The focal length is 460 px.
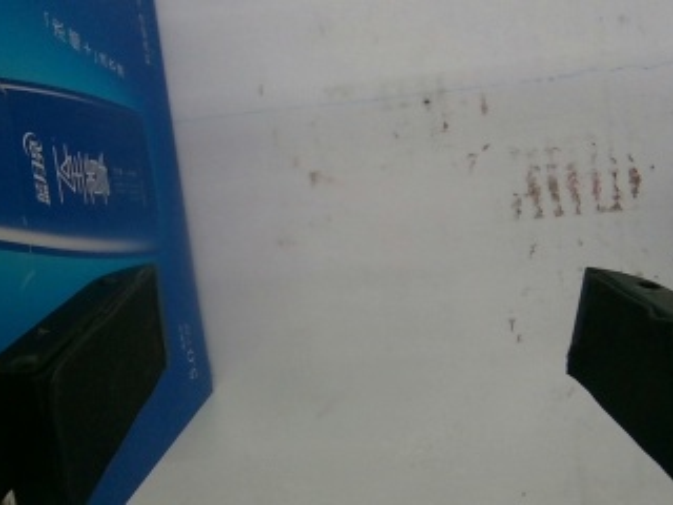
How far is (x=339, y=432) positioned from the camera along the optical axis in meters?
0.28

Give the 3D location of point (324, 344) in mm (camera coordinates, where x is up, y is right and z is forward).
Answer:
(-55, -7, 275)

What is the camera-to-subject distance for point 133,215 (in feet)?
0.65

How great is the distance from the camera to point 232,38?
257 mm

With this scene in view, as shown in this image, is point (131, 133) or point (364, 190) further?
point (364, 190)

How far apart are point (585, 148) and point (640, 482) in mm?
205

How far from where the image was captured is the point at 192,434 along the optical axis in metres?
0.28

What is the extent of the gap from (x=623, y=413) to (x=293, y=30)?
0.802 feet

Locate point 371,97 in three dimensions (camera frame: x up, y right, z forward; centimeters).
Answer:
(8.8, 1.9, 26.0)

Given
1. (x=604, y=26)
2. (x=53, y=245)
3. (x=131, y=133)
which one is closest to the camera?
(x=53, y=245)

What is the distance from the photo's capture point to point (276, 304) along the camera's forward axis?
27.3 centimetres

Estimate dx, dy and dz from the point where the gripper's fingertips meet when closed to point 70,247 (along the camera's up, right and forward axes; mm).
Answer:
(9, -94, 35)

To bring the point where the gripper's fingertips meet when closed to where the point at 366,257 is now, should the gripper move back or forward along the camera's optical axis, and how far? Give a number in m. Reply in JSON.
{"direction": "forward", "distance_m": 0.155}

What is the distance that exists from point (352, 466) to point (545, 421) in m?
0.12

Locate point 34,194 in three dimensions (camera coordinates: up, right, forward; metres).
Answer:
(0.017, -0.091, 0.133)

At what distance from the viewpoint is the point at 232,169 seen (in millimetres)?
265

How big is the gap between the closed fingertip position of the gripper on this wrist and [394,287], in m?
0.16

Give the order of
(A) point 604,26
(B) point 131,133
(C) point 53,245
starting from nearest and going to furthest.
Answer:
(C) point 53,245 < (B) point 131,133 < (A) point 604,26

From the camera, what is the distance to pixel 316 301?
0.894 feet

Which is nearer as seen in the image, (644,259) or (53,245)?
(53,245)

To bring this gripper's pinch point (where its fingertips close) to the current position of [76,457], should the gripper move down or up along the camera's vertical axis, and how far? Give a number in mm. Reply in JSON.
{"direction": "down", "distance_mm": 22}

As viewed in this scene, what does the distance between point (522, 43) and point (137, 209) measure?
222 millimetres

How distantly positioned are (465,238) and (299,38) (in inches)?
5.83

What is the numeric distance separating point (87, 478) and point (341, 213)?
8.36 inches

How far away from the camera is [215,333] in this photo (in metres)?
0.28

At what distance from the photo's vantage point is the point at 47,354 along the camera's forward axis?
62 mm
